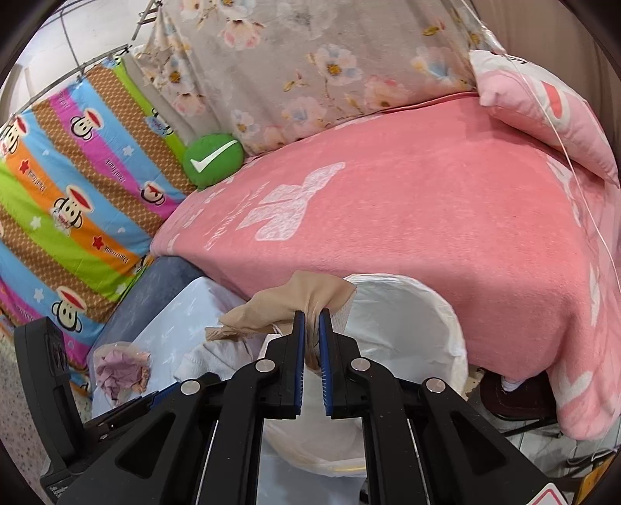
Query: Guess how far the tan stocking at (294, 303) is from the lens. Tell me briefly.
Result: Somewhere near 0.124 m.
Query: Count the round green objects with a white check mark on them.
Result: There is one round green object with a white check mark.
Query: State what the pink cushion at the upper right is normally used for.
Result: Resting the head or body on
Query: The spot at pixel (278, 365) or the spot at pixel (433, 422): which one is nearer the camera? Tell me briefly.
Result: The spot at pixel (433, 422) is closest.
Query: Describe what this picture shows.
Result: A black gripper holds a tan piece of fabric over a white, bag-lined container, beside a bed with a pink blanket and a colorful striped cloth with cartoon monkeys.
